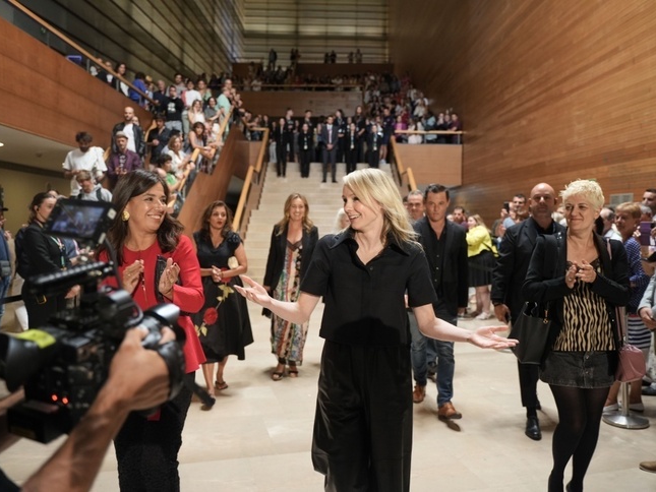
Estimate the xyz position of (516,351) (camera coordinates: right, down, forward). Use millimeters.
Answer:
(954, 534, 2550)

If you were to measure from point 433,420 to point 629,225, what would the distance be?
2.17 m

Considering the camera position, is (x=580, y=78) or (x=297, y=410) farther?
(x=580, y=78)

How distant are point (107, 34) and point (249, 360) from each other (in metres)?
13.3

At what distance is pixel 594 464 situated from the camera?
308 centimetres

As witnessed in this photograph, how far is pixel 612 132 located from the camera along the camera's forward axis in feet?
23.7

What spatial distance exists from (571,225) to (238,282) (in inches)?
130

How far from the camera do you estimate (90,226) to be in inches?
39.5

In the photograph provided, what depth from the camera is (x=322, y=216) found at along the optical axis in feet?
40.8

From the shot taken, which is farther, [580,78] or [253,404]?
[580,78]

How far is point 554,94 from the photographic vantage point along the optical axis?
350 inches

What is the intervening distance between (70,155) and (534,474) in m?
7.39

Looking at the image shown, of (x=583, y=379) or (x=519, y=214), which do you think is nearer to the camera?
(x=583, y=379)

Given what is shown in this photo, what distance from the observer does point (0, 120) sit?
749 cm

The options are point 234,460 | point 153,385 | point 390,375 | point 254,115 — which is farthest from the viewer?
point 254,115

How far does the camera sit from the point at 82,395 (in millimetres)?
883

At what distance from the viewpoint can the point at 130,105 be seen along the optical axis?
1185 centimetres

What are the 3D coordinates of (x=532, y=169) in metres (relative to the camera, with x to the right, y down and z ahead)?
(4.02, -1.51, 9.86)

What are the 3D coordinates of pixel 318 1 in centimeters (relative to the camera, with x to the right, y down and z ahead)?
(-49, -1335, 2778)

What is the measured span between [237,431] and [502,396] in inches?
88.0

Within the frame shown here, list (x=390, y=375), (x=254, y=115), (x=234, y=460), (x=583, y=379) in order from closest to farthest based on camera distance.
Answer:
(x=390, y=375) → (x=583, y=379) → (x=234, y=460) → (x=254, y=115)

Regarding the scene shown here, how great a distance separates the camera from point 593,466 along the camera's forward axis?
3054mm

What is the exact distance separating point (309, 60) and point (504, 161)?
19.0 m
